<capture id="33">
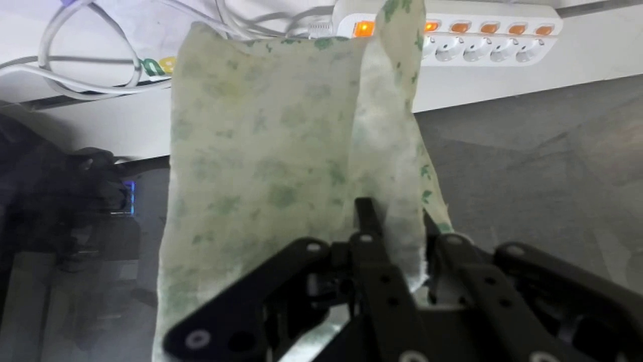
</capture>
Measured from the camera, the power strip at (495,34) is 0.484 m away.
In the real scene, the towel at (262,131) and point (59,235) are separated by 0.728 m, point to point.
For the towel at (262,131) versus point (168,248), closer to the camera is point (168,248).
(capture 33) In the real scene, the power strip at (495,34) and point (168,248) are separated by 0.491 m, point to point.
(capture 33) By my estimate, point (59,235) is 0.716 m from the camera.
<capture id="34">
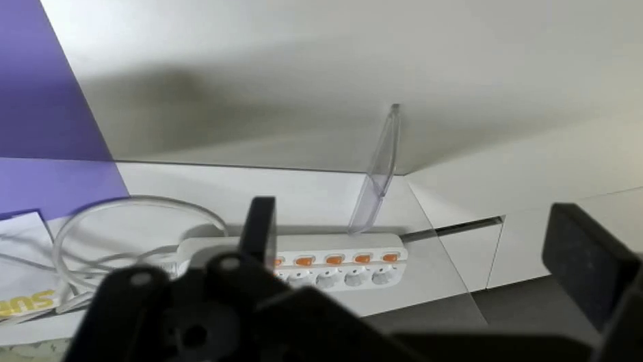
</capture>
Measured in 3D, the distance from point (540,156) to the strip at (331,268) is 0.337 m.
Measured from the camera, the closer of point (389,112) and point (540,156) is point (389,112).
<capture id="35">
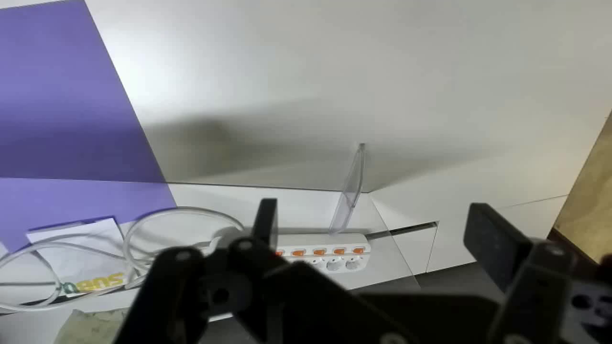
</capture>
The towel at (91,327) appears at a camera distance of 0.339 m.
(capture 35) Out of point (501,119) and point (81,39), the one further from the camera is point (501,119).
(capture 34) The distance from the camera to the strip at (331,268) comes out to 0.685 m.
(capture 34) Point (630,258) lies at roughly 0.128 m from the camera.
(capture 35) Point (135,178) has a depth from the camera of 0.536 m.
